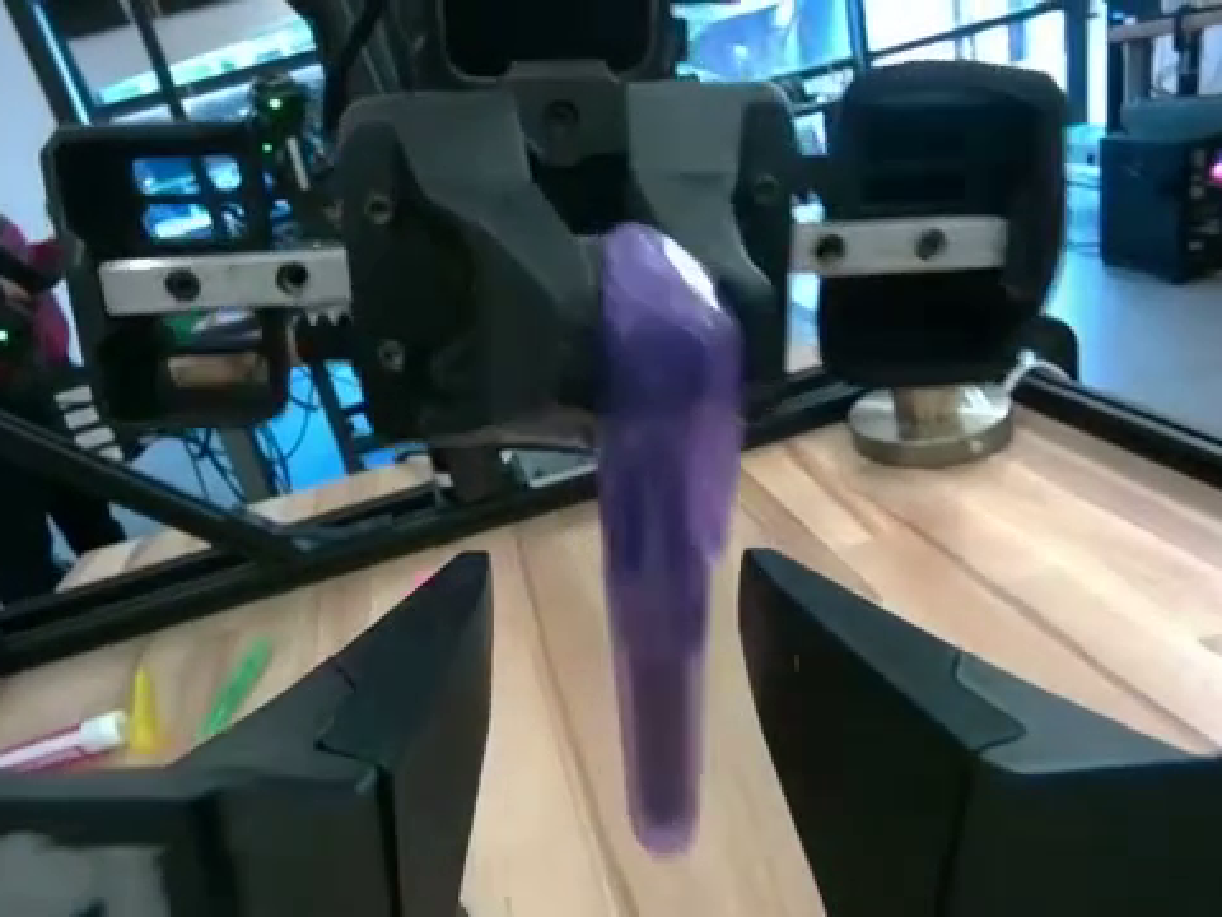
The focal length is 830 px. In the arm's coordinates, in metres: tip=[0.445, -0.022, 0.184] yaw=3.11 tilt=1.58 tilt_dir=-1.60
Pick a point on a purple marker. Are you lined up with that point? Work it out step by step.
Purple marker: at (673, 357)
Where the gripper would land if lowered straight down: (633, 592)
Error right in the picture ~ 0.011 m
Error up in the picture ~ -0.023 m (measured parallel to the ground, though from here the point appears above the landing spot)
Picture right, in the arm's axes = (cos(yaw), sin(yaw)) = (cos(3.11), sin(3.11)) = (-1.000, 0.032)
Picture up, in the arm's axes = (-sin(yaw), cos(yaw)) = (-0.032, -1.000)
Move = error right * picture right + error up * picture up = 0.011 * (-1.000, 0.032) + (-0.023) * (-0.032, -1.000) = (-0.010, 0.023) m
Goal = tip + move = (0.445, -0.022) + (-0.010, 0.023) = (0.435, 0.001) m
Distance to move = sqrt((-0.010)**2 + 0.023**2) = 0.025 m
Lined up (within 0.02 m)? 0.025 >= 0.02, so no
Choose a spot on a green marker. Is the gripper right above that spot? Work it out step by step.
Green marker: at (243, 678)
Where the gripper would land if lowered straight down: (633, 592)
Error right in the picture ~ -0.247 m
Error up in the picture ~ 0.306 m (measured parallel to the ground, though from here the point appears below the landing spot)
Picture right, in the arm's axes = (cos(yaw), sin(yaw)) = (cos(3.11), sin(3.11)) = (-1.000, 0.032)
Picture up, in the arm's axes = (-sin(yaw), cos(yaw)) = (-0.032, -1.000)
Move = error right * picture right + error up * picture up = -0.247 * (-1.000, 0.032) + 0.306 * (-0.032, -1.000) = (0.237, -0.314) m
Goal = tip + move = (0.445, -0.022) + (0.237, -0.314) = (0.682, -0.336) m
Distance to move = sqrt(0.237**2 + (-0.314)**2) = 0.393 m
Lined up (within 0.02 m)? 0.393 >= 0.02, so no
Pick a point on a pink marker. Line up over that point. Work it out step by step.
Pink marker: at (80, 742)
Where the gripper would land if lowered straight down: (633, 592)
Error right in the picture ~ -0.320 m
Error up in the picture ~ 0.262 m (measured parallel to the ground, though from here the point appears below the landing spot)
Picture right, in the arm's axes = (cos(yaw), sin(yaw)) = (cos(3.11), sin(3.11)) = (-1.000, 0.032)
Picture up, in the arm's axes = (-sin(yaw), cos(yaw)) = (-0.032, -1.000)
Move = error right * picture right + error up * picture up = -0.320 * (-1.000, 0.032) + 0.262 * (-0.032, -1.000) = (0.312, -0.272) m
Goal = tip + move = (0.445, -0.022) + (0.312, -0.272) = (0.757, -0.294) m
Distance to move = sqrt(0.312**2 + (-0.272)**2) = 0.414 m
Lined up to begin with (within 0.02 m)? 0.414 >= 0.02, so no
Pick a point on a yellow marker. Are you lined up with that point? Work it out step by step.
Yellow marker: at (141, 714)
Where the gripper would land if lowered straight down: (633, 592)
Error right in the picture ~ -0.300 m
Error up in the picture ~ 0.287 m (measured parallel to the ground, though from here the point appears below the landing spot)
Picture right, in the arm's axes = (cos(yaw), sin(yaw)) = (cos(3.11), sin(3.11)) = (-1.000, 0.032)
Picture up, in the arm's axes = (-sin(yaw), cos(yaw)) = (-0.032, -1.000)
Move = error right * picture right + error up * picture up = -0.300 * (-1.000, 0.032) + 0.287 * (-0.032, -1.000) = (0.291, -0.297) m
Goal = tip + move = (0.445, -0.022) + (0.291, -0.297) = (0.736, -0.319) m
Distance to move = sqrt(0.291**2 + (-0.297)**2) = 0.416 m
Lined up (within 0.02 m)? 0.416 >= 0.02, so no
